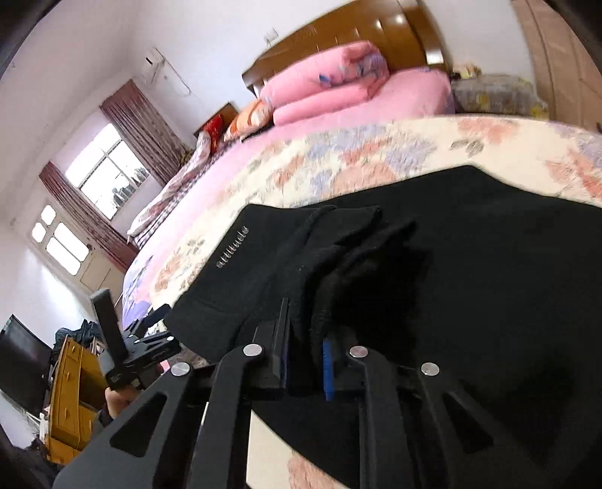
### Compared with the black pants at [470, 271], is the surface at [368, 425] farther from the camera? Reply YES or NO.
NO

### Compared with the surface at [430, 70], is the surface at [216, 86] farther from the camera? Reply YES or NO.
YES

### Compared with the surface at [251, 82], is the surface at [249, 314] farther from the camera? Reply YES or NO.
NO

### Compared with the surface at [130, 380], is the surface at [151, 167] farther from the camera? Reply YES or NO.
YES

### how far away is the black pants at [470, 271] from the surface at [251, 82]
approximately 2376 millimetres

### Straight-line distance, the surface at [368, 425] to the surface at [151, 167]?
approximately 4126 millimetres

